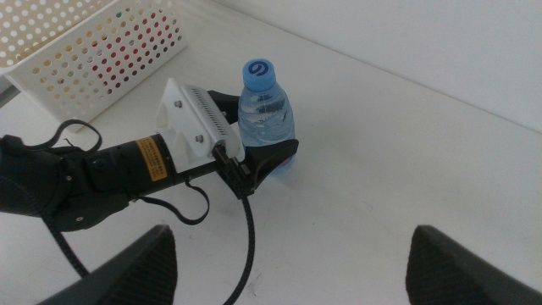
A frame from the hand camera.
### Are you pointing at the bottle at pixel x=267, y=114 closely enough that the miss is under 40 millimetres? (yes/no)
Yes

